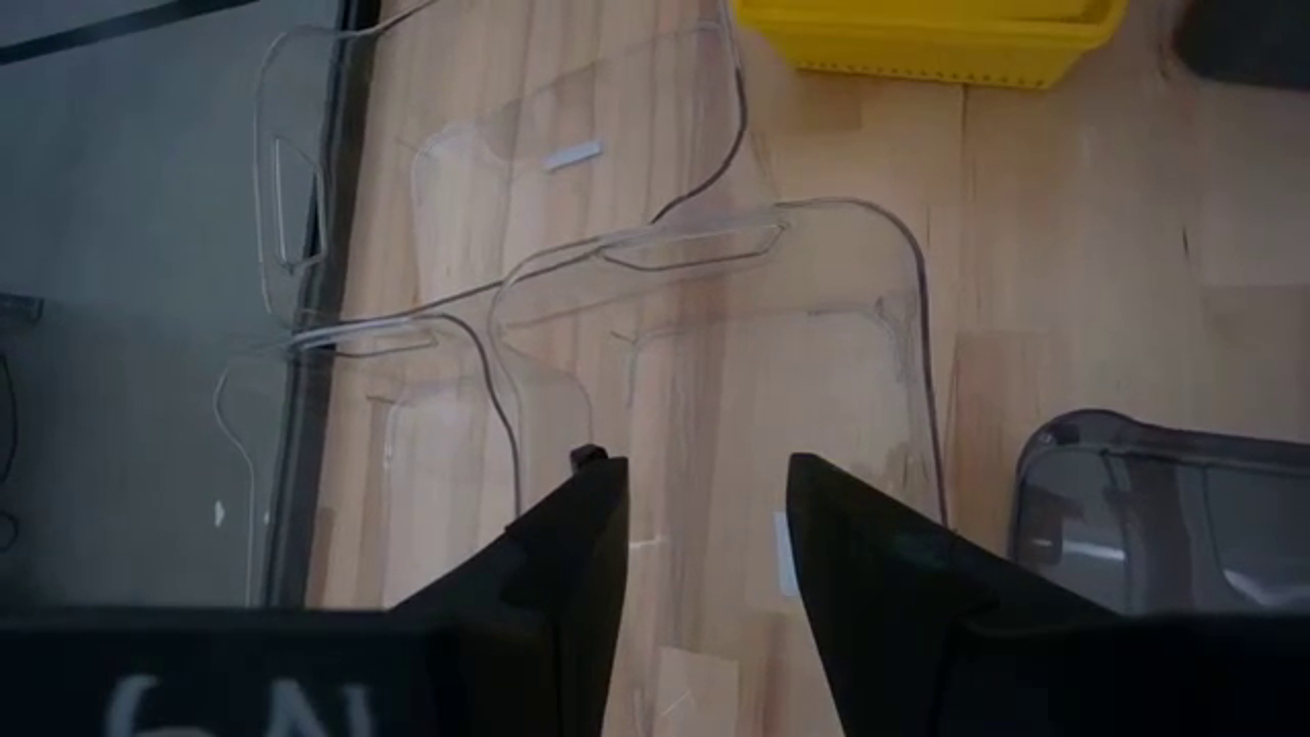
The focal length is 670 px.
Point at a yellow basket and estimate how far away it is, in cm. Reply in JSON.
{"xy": [963, 50], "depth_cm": 28.2}
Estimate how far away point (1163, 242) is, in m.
0.28
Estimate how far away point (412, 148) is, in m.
0.45
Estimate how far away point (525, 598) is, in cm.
6.1
